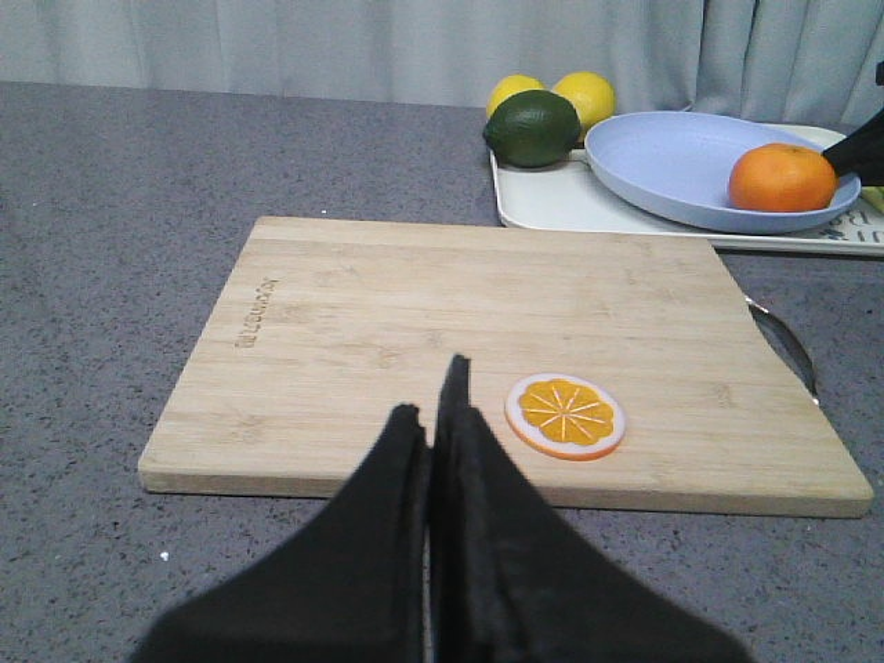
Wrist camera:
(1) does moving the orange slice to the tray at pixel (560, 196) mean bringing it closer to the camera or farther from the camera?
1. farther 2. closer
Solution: 1
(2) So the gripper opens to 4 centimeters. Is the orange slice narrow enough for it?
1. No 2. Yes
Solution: 1
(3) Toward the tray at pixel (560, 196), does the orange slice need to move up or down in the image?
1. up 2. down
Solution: 1
